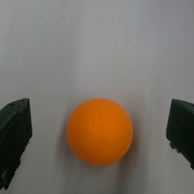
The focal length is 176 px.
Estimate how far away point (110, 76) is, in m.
0.142
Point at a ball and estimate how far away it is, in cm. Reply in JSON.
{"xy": [98, 132], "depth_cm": 9.5}
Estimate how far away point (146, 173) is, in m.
0.123
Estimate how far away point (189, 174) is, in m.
0.119
